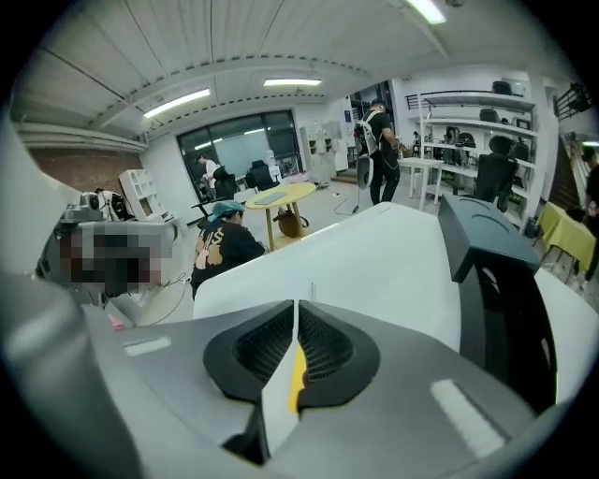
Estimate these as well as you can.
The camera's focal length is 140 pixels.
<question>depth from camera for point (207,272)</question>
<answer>70.8 centimetres</answer>
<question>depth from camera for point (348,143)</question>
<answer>464.4 centimetres</answer>
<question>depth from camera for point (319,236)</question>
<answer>34.0 centimetres</answer>
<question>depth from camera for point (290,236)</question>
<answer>134.7 centimetres</answer>
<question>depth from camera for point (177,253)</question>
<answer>245.7 centimetres</answer>
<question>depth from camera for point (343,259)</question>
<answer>25.9 centimetres</answer>
